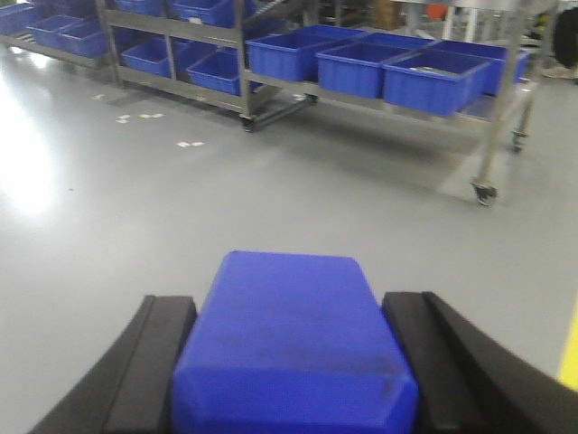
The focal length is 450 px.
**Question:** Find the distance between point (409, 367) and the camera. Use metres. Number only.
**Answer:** 0.091

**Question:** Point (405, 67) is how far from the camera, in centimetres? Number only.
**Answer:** 214.6

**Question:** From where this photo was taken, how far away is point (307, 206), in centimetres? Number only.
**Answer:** 202.4

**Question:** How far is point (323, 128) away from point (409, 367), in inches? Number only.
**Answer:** 106.2

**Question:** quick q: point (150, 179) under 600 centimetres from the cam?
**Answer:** Yep

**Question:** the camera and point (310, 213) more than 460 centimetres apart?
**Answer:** Nope

